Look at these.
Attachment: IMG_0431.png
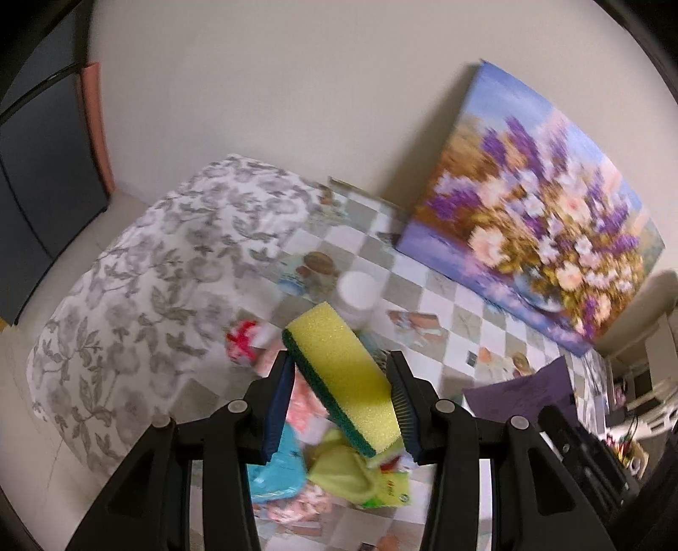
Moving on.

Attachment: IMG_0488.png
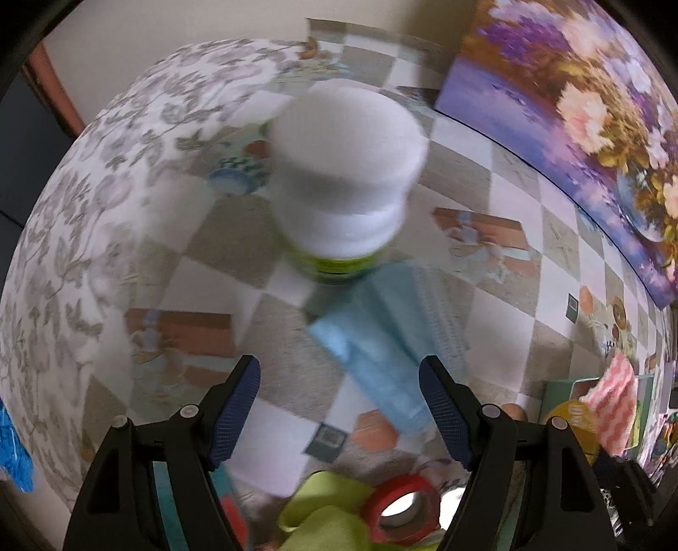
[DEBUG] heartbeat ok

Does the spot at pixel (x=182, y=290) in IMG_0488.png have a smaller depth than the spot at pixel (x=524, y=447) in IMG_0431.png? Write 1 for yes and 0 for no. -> 0
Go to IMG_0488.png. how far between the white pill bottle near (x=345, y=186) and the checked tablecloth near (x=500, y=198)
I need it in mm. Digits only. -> 199
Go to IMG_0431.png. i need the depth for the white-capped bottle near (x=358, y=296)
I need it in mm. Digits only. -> 285
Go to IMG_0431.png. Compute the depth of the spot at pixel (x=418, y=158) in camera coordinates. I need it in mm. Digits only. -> 452
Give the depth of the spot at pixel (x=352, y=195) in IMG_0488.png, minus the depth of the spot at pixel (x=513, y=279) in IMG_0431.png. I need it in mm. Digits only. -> -354
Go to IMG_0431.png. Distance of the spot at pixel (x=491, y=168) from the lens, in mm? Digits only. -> 339
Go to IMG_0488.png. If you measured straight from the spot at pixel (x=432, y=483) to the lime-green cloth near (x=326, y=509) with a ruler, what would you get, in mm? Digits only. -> 74
